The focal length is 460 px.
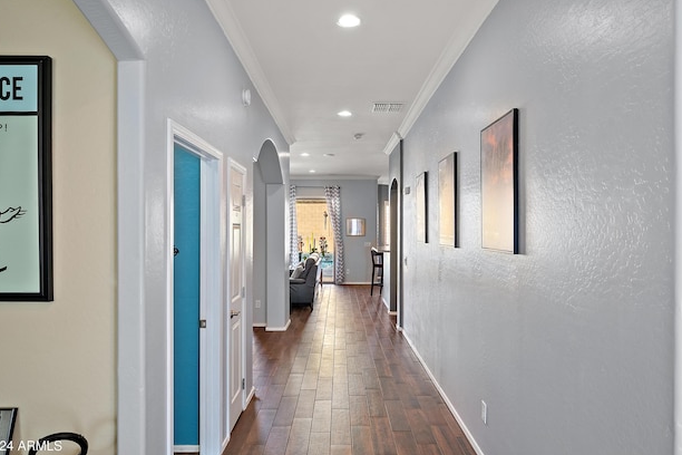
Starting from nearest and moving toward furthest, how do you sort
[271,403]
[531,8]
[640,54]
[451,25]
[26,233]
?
[640,54] → [26,233] → [531,8] → [451,25] → [271,403]

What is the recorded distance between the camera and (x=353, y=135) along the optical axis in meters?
6.65

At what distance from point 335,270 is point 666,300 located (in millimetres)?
11095

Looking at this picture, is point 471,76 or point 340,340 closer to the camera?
point 471,76

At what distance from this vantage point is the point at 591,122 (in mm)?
1575

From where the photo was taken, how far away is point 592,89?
1566 millimetres

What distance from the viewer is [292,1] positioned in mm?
2719

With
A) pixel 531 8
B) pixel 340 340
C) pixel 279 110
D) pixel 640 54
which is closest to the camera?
pixel 640 54

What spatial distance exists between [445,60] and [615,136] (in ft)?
7.83

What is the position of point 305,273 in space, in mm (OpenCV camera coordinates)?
(-629, 828, 8299)

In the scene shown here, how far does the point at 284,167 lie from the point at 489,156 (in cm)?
404

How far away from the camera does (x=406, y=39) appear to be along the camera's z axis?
10.7ft

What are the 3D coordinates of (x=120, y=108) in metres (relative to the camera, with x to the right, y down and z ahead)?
(-0.79, -0.43, 1.67)

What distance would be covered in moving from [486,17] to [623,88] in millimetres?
1578

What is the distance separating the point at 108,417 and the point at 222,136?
5.68 ft

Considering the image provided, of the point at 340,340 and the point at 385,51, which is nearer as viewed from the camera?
the point at 385,51

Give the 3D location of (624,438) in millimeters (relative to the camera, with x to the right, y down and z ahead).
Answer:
(837, 623, 1369)

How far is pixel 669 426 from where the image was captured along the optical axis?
117 cm

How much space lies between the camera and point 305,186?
12097 millimetres

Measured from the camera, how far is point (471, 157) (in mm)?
3018

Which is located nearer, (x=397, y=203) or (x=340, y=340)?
(x=340, y=340)

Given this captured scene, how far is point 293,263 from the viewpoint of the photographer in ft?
39.3

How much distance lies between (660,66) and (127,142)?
1.66 metres
